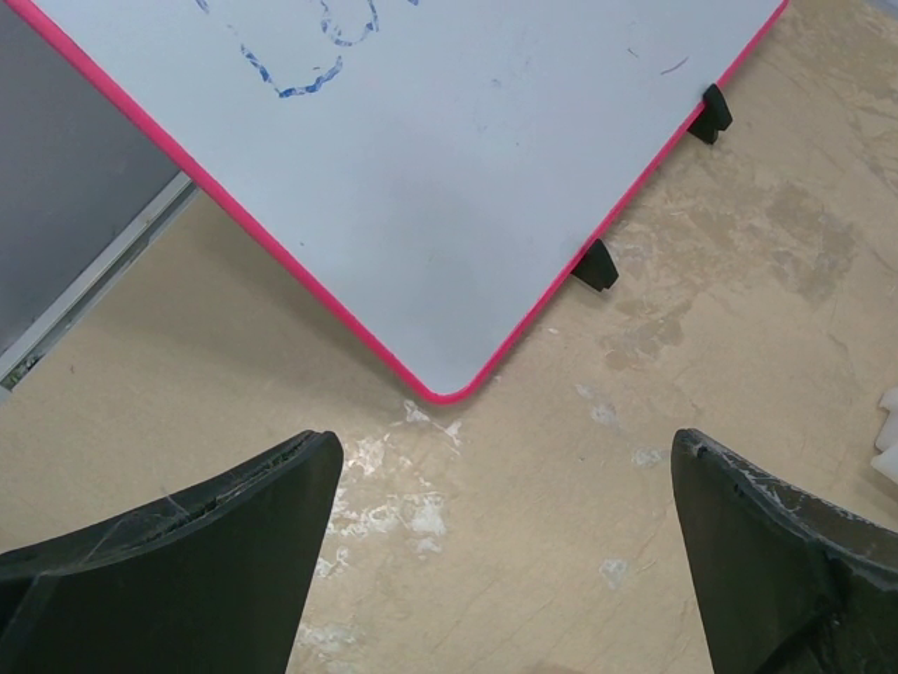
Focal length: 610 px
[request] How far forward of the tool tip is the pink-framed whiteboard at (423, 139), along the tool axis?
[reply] Close to 18.5cm.
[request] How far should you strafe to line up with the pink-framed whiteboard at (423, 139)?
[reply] Best guess: 4.5cm to the left.
